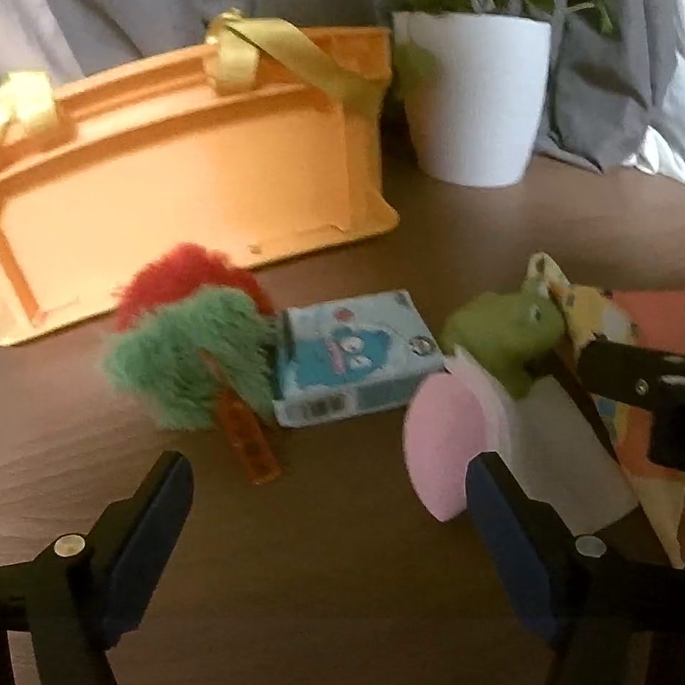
(1) If the blue tissue pack and the green plant swapped places, on which side of the blue tissue pack would the green plant then be in the image, left or right?
Solution: Left.
(2) Loading items starting from the right side of the image, is the green plant loaded after or before the colourful cloth book?
Solution: After.
(3) Suppose the blue tissue pack were placed in the green plant's spot. Would it appear smaller in the camera image than it does now?
Solution: Yes.
(4) With columns numbered from the left edge, is the column shift that would bring the orange crate near (181, 189) to the centre positive or negative?
Solution: Positive.
(5) Put a dot at the midpoint of the green frog plush and the blue tissue pack: is the green frog plush to the dot's left or right?
Solution: Right.
(6) By the rule that equal-sized things look smaller with distance, which of two equal-sized objects at these positions would seem largest, the green plant or the colourful cloth book?
Solution: The colourful cloth book.
